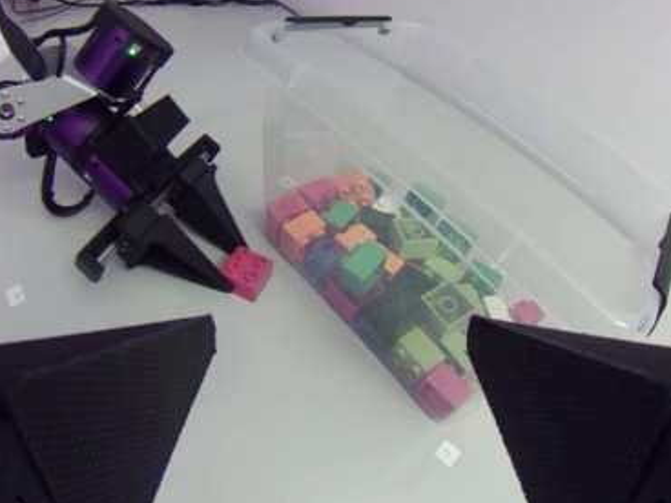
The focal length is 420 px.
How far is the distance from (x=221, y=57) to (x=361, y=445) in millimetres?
589

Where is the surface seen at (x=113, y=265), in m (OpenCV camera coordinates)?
(-0.180, 0.014, 0.303)

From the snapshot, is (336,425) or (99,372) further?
(336,425)

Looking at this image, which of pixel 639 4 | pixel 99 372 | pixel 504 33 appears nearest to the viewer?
pixel 99 372

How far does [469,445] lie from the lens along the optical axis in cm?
26.7

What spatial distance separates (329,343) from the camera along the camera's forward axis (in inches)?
11.99

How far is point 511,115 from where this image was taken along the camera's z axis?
11.76 inches

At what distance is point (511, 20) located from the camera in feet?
1.701

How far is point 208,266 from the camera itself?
11.70 inches

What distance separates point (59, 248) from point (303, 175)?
0.222 metres

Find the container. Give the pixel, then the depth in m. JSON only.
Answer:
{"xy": [509, 132], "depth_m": 0.304}

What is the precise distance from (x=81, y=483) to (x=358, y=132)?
17.6 cm

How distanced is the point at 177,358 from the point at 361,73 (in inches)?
12.59

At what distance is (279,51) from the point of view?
217 mm

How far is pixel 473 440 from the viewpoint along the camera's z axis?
271 millimetres

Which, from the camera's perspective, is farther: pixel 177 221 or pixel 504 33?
pixel 504 33

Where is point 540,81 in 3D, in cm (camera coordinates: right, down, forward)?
(30.9, -25.2, 53.0)

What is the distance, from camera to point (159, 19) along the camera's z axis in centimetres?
67.7
